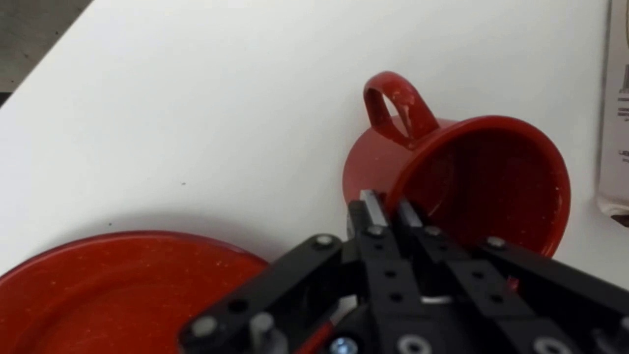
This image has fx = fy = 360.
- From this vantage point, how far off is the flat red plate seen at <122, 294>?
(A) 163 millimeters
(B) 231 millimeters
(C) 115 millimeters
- (B) 231 millimeters
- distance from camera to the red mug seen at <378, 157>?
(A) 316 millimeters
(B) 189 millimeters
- (B) 189 millimeters
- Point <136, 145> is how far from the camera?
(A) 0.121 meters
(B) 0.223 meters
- (B) 0.223 meters
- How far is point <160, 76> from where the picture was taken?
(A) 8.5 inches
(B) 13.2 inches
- (A) 8.5 inches
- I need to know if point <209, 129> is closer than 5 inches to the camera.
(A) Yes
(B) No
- (B) No
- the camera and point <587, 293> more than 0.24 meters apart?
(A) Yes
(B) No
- (B) No
